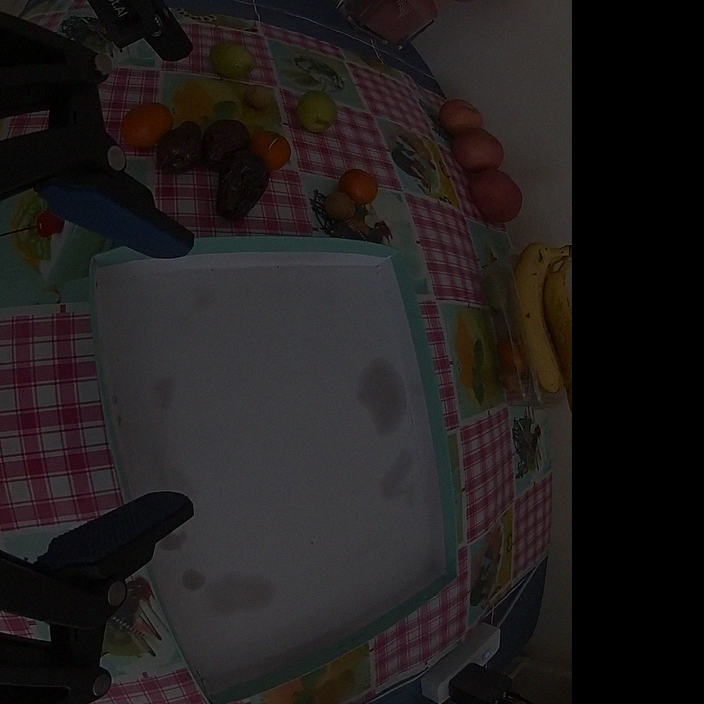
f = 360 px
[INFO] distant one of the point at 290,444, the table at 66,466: the point at 290,444
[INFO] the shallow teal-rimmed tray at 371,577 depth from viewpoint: 9.4 inches
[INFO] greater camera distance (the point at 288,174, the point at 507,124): the point at 507,124
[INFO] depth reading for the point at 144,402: 7.8 inches
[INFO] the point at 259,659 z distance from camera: 7.3 inches
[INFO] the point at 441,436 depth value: 10.3 inches
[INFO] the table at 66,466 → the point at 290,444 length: 5.6 inches
